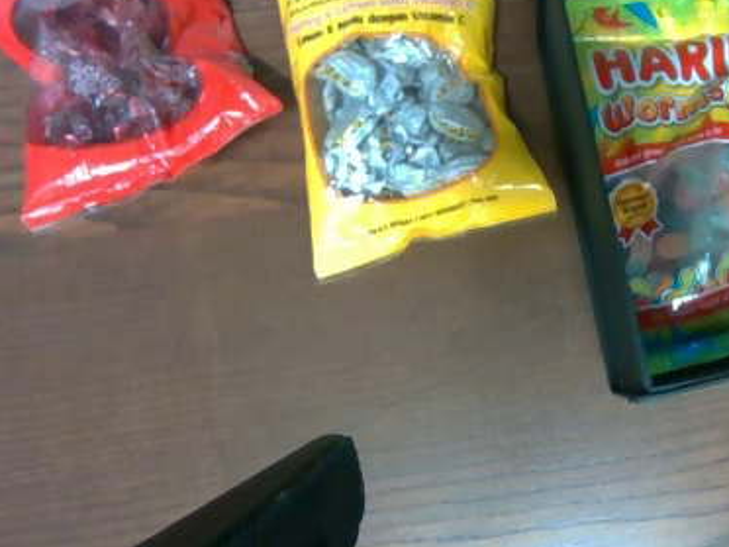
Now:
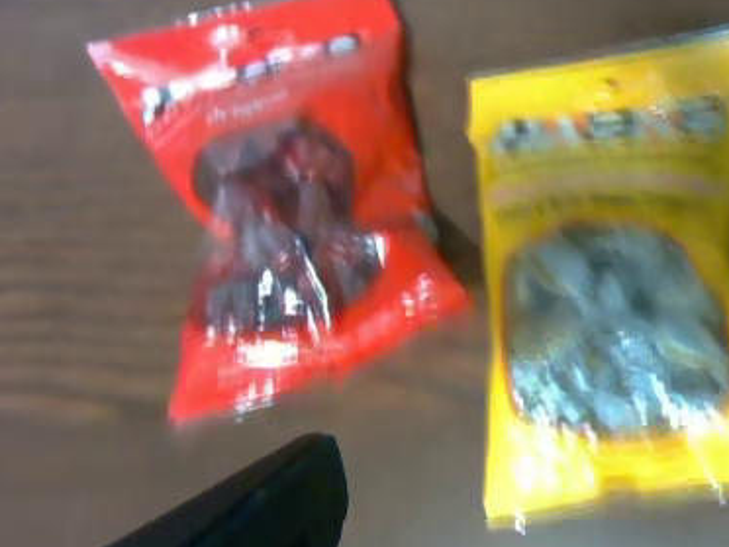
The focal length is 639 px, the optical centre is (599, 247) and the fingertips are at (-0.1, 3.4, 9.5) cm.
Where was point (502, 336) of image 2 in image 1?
[312, 133]
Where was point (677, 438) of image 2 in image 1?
[454, 193]
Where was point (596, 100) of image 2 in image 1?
out of view
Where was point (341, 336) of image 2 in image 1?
[173, 145]
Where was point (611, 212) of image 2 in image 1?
[388, 28]
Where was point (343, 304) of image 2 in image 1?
[172, 120]
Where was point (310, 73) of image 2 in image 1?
out of view
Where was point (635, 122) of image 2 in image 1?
out of view
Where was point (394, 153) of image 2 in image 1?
[204, 4]
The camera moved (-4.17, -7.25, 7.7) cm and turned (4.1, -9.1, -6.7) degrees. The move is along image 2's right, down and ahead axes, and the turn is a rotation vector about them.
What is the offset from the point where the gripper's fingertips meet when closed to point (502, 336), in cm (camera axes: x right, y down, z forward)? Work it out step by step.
In image 1: (312, 133)
Lens distortion: small
Without the rotation = (312, 133) rotated by (-4.1, 9.1, 6.7) degrees = (440, 160)
Shift in y = 160 − 336 = -176 px
Pixels from centre = 160 − 247 = -87 px
Depth = (focal length × move down − pixels from centre × move ahead) ÷ shift = (639 × (-7.25) − (-87) × 7.7) ÷ (-176) = (-4632.75 − (-669.9)) ÷ (-176) = -3962.85 ÷ (-176) = 22.5 cm
Right of the camera = (x − centre x) × depth ÷ focal length = (502 − 599) × 22.5 ÷ 639 = -3.4 cm
Down from the camera = (y − centre y) × depth ÷ focal length = (336 − 247) × 22.5 ÷ 639 = 3.1 cm
Offset = (right, down, depth) − fingertips = (-3.4, 3.1, 22.5) − (-0.1, 3.4, 9.5) = (-3.3, -0.3, 13.0) cm
Between the fingers? no
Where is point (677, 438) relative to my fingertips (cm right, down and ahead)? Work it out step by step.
In image 1: (454, 193)
Lens distortion: small
Without the rotation = (454, 193) rotated by (-4.1, 9.1, 6.7) degrees = (562, 229)
Shift in y = 229 − 438 = -209 px
Pixels from centre = 229 − 247 = -18 px
Depth = (focal length × move down − pixels from centre × move ahead) ÷ shift = (639 × (-7.25) − (-18) × 7.7) ÷ (-209) = (-4632.75 − (-138.6)) ÷ (-209) = -4494.15 ÷ (-209) = 21.5 cm
Right of the camera = (x − centre x) × depth ÷ focal length = (677 − 599) × 21.5 ÷ 639 = 2.6 cm
Down from the camera = (y − centre y) × depth ÷ focal length = (438 − 247) × 21.5 ÷ 639 = 6.4 cm
Offset = (right, down, depth) − fingertips = (2.6, 6.4, 21.5) − (-0.1, 3.4, 9.5) = (2.7, 3.0, 12.0) cm
Between the fingers? no
